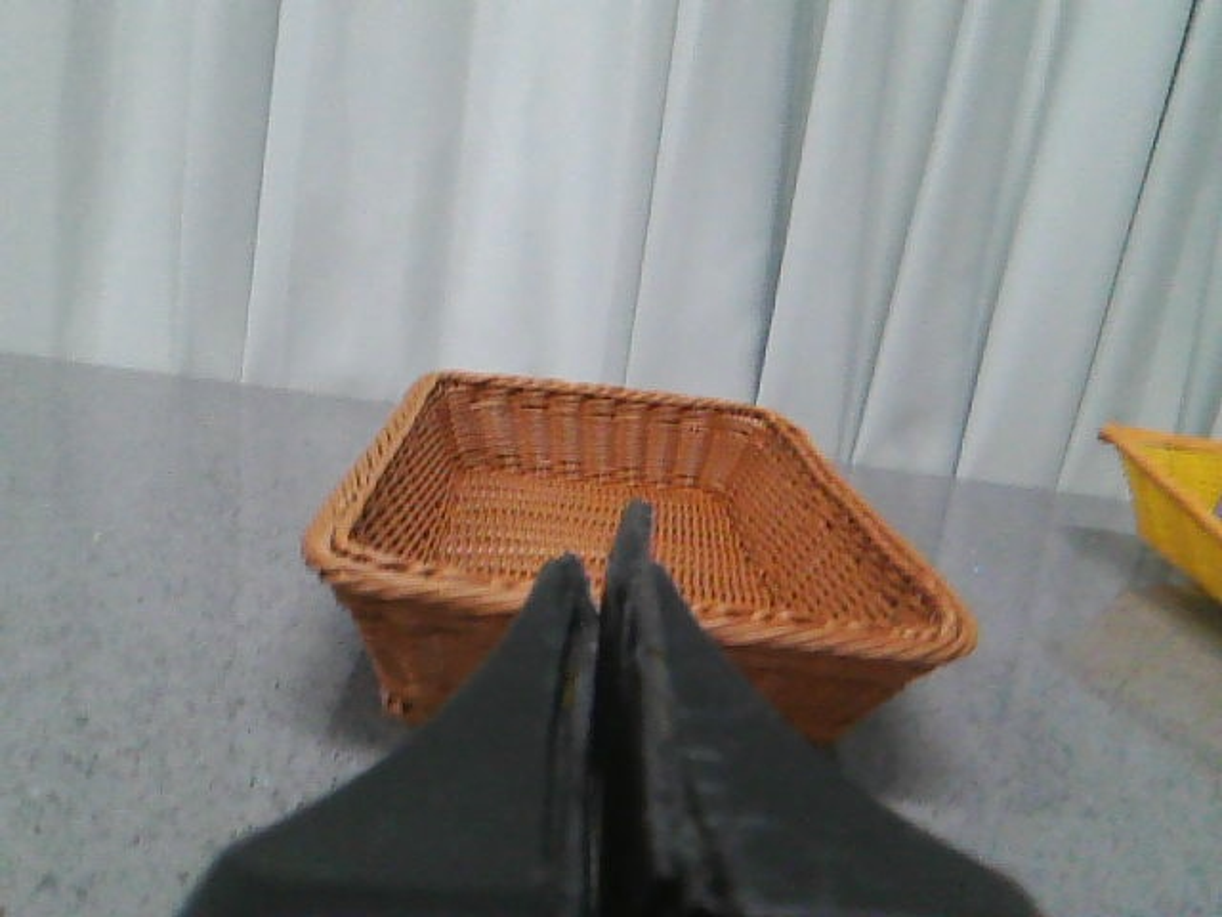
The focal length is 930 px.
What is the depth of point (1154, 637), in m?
0.527
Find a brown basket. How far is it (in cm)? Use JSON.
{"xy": [489, 476], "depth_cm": 60.5}
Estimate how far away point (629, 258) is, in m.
0.771
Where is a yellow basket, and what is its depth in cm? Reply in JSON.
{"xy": [1165, 514], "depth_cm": 59.6}
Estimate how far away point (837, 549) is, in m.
0.445
